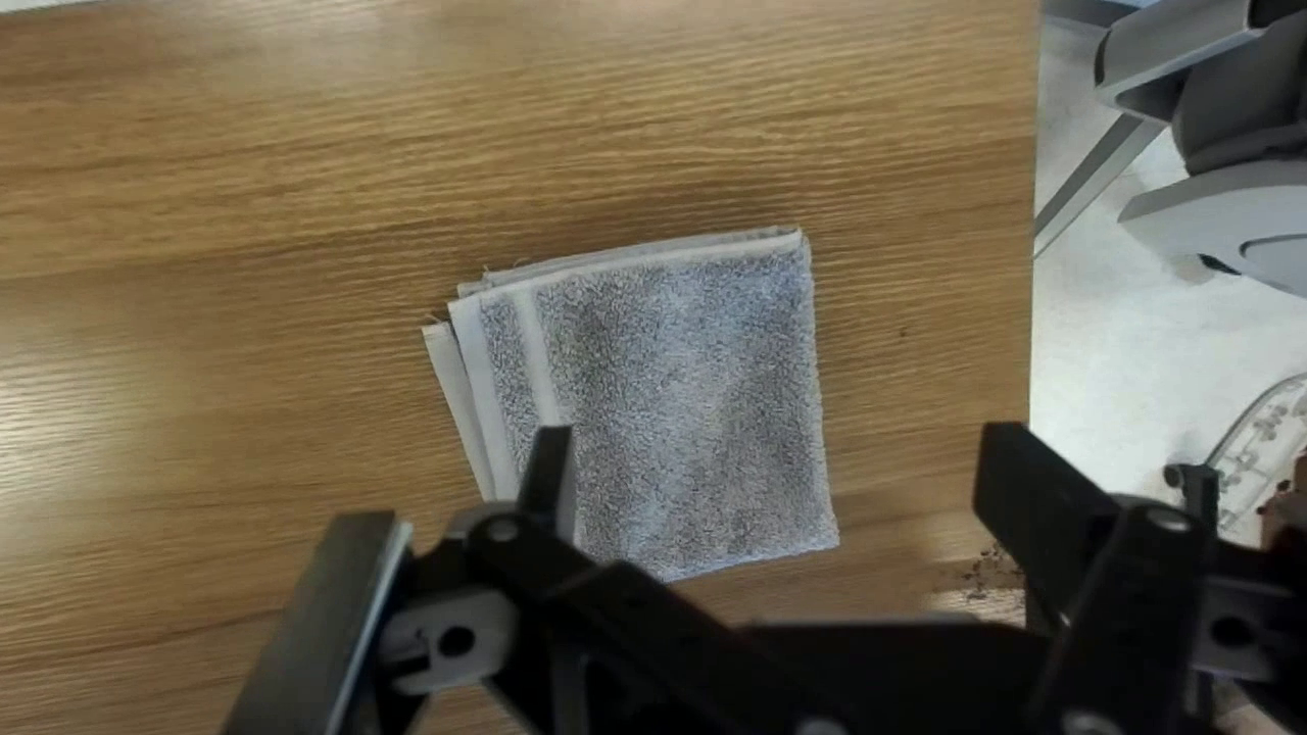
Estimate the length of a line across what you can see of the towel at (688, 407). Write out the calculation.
Actual span ≈ 17.3 cm
Endpoints: (465, 444), (819, 386)
Apparent span = √((819 − 465)² + (444 − 386)²) = 359 px
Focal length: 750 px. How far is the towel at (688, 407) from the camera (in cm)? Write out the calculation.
Distance = focal length × actual span / apparent span = 750 × 17.3 / 359 = 36.1 cm
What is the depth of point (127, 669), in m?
0.402
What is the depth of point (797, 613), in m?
0.419
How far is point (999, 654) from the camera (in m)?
0.090
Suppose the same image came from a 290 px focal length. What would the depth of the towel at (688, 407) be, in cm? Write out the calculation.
Distance = focal length × actual span / apparent span = 290 × 17.3 / 359 = 14.0 cm
